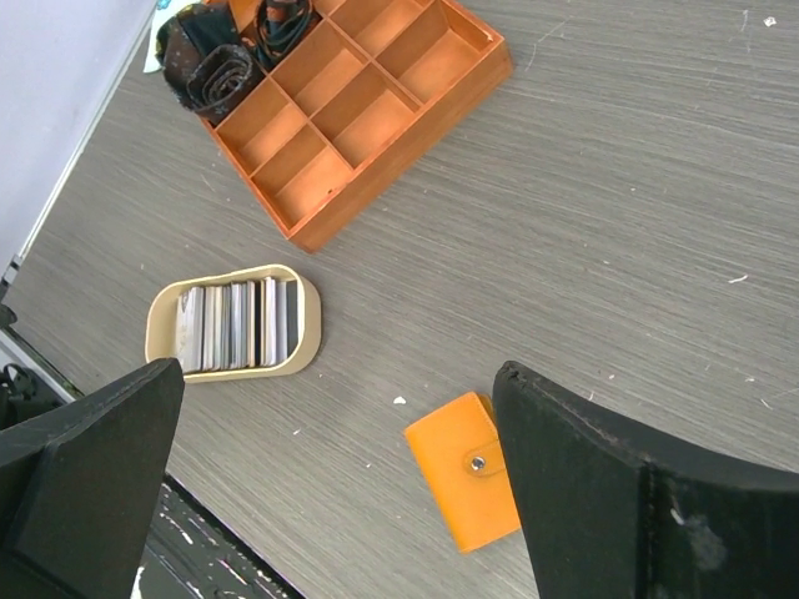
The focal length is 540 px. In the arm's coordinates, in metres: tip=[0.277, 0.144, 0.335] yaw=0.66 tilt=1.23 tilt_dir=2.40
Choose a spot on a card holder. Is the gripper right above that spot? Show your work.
Card holder: pixel (451, 437)
Going straight down, the gripper lands at: (508, 443)
Gap right in the picture ≈ -0.040 m
Gap up in the picture ≈ 0.004 m
Picture right, in the arm's axes = (cos(yaw), sin(yaw)) = (cos(0.66), sin(0.66)) = (0.790, 0.613)
Picture up, in the arm's axes = (-sin(yaw), cos(yaw)) = (-0.613, 0.790)
Move = gap right × picture right + gap up × picture up = -0.040 × (0.790, 0.613) + 0.004 × (-0.613, 0.790) = (-0.034, -0.021) m
Target = tip + move = (0.277, 0.144) + (-0.034, -0.021) = (0.243, 0.123) m
Length of the move = √((-0.034)² + (-0.021)²) = 0.040 m
Lined up (within 0.02 m)? 0.040 ≥ 0.02, so no
